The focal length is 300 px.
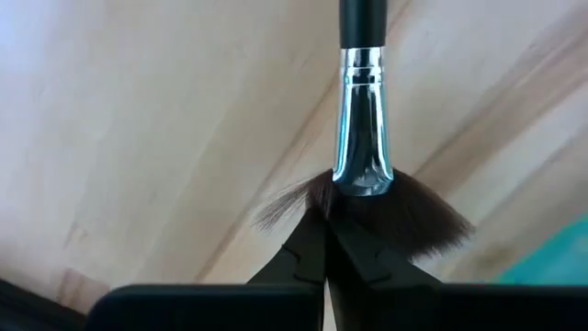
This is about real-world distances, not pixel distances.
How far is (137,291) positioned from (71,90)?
13.9cm

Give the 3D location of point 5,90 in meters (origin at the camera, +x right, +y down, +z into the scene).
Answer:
(-0.134, -0.036, 0.135)

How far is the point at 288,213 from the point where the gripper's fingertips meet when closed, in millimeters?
47

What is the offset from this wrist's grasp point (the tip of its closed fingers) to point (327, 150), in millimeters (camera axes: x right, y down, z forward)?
(4, -27, 29)

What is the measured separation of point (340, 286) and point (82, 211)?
153 millimetres

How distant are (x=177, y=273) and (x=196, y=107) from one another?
0.335ft

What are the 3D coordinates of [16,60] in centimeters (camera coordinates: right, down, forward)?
(-12.3, -4.7, 12.9)

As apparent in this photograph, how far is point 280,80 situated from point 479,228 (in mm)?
123

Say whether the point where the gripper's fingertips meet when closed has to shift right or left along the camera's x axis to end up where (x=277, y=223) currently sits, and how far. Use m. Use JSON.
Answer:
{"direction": "left", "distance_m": 0.020}

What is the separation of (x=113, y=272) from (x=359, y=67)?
182 millimetres

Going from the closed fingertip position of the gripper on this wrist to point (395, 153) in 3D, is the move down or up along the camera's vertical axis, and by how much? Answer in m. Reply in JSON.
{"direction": "up", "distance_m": 0.026}

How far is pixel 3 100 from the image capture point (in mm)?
137

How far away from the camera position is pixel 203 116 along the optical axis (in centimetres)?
13.5

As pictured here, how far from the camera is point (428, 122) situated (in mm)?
130

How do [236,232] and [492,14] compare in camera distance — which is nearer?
[492,14]

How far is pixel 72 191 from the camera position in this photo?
6.14 inches

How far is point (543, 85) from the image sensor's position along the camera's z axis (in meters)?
0.12

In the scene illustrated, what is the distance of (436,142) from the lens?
134 mm

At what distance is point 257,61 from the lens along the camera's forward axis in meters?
0.12

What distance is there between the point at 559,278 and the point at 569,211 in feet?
0.14

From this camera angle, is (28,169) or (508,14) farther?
(28,169)

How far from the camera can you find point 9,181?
15.5cm

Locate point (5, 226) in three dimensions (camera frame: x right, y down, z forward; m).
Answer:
(-0.166, 0.033, 0.168)

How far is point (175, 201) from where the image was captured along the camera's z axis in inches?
6.08
